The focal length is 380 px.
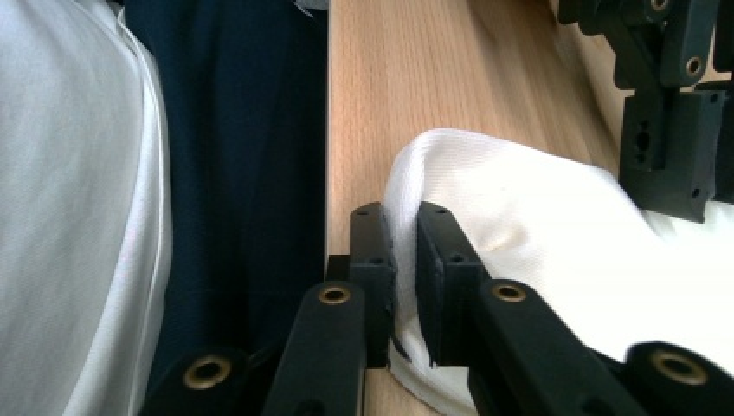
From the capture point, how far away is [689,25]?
0.10 metres

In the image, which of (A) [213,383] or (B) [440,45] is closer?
(A) [213,383]

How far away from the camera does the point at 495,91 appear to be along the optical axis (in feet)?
0.50

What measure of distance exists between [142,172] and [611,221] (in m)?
0.16

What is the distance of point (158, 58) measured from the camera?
165 millimetres

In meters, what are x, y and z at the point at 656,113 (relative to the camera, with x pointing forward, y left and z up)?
(0.113, -0.088, 0.028)

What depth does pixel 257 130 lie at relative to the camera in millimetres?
175

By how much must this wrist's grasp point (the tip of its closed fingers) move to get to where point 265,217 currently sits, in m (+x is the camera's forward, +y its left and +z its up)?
(0.053, 0.053, 0.002)

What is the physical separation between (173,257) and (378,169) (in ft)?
0.28

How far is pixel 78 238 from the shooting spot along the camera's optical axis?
11.4 centimetres

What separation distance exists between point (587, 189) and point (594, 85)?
3.02 inches

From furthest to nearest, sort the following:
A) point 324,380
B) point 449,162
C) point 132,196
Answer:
point 132,196
point 449,162
point 324,380

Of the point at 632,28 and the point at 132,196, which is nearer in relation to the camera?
the point at 632,28

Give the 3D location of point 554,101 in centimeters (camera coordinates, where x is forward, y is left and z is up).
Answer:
(15.5, -7.8, 4.4)

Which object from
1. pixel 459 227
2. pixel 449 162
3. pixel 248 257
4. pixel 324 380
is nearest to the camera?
pixel 324 380

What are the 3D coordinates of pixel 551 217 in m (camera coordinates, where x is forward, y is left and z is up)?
(0.109, -0.054, -0.003)

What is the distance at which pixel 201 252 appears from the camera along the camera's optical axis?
146mm

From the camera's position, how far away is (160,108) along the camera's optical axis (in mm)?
152

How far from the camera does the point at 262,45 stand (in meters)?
0.19

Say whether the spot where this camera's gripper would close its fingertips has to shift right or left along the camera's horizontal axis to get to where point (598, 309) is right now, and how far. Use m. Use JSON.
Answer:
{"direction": "right", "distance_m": 0.051}

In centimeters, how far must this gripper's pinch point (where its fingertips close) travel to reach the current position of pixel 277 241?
7.0

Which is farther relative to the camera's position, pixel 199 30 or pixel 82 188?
pixel 199 30

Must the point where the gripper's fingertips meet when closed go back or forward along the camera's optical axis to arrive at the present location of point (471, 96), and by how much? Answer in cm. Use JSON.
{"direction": "forward", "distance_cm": 3.6}

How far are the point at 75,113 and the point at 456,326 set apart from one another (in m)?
0.14

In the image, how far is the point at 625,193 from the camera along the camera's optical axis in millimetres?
114

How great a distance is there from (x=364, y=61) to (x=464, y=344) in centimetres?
11.4

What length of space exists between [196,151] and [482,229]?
0.391 ft
